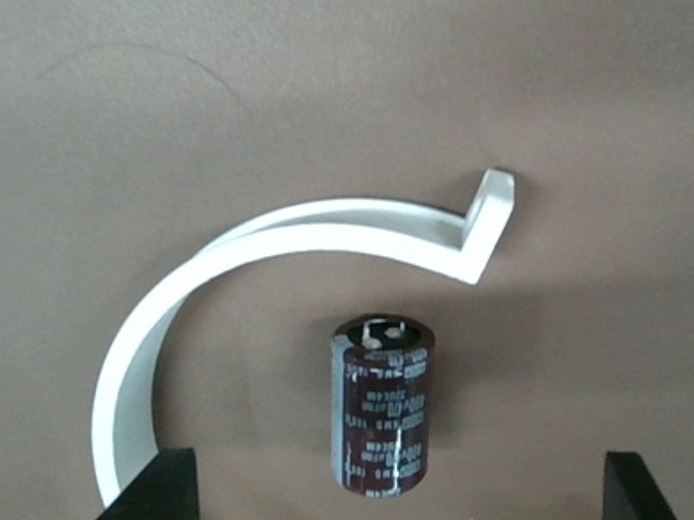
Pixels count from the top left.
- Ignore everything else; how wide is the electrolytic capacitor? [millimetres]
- 27 mm
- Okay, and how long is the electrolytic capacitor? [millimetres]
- 53 mm
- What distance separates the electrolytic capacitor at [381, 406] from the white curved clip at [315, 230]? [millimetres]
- 53 mm
